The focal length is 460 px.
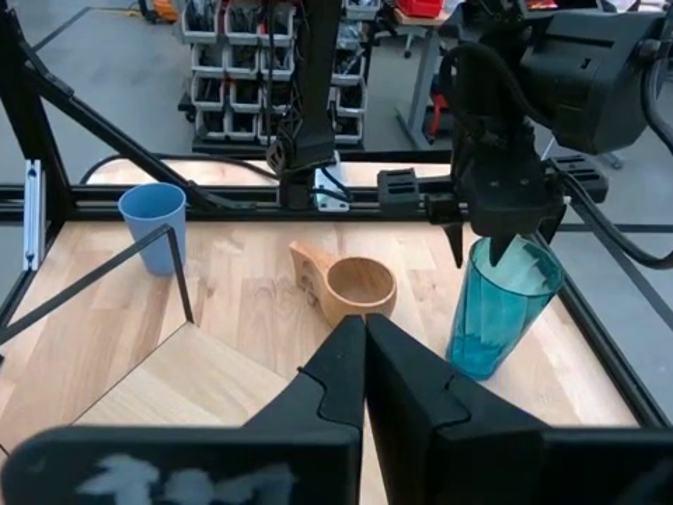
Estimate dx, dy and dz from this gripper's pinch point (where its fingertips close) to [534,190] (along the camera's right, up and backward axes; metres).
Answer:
(0.140, 0.065, -0.230)

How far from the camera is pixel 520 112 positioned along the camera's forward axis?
0.34m

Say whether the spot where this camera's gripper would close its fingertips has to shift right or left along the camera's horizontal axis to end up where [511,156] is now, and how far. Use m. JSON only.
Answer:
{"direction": "right", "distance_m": 0.128}

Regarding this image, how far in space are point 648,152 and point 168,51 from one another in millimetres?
3389

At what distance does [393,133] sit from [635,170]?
4.592 ft

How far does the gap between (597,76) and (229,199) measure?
540mm

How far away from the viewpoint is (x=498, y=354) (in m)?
0.50

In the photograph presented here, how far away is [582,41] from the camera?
276 millimetres

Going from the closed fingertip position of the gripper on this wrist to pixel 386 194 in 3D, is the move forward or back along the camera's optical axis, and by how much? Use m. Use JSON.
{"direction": "forward", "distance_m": 0.285}

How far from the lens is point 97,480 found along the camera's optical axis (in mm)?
35

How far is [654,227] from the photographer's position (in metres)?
2.23

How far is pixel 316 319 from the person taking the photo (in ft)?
1.89

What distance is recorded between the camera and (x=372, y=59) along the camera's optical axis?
3.69 meters

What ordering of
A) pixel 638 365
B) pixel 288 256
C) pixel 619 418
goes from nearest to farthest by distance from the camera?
1. pixel 619 418
2. pixel 288 256
3. pixel 638 365

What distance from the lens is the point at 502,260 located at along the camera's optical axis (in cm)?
49.4

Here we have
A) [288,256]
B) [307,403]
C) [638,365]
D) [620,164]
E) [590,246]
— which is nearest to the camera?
[307,403]

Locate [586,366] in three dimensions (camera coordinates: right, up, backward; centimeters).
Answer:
(30.1, -13.8, -55.6)

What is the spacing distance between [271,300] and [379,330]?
0.51m

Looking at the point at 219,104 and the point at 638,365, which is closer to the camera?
the point at 638,365

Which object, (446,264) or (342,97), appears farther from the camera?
(342,97)

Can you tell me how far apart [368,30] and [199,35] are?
2.457 ft

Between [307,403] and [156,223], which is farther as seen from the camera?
[156,223]

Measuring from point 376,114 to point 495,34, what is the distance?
8.861 ft

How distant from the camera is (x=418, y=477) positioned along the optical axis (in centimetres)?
6.5

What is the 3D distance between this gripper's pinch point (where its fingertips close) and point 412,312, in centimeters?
50.1

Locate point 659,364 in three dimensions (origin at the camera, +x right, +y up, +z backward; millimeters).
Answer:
(1119, -387, -1608)

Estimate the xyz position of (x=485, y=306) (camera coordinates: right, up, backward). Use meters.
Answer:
(0.147, -0.053, -0.455)
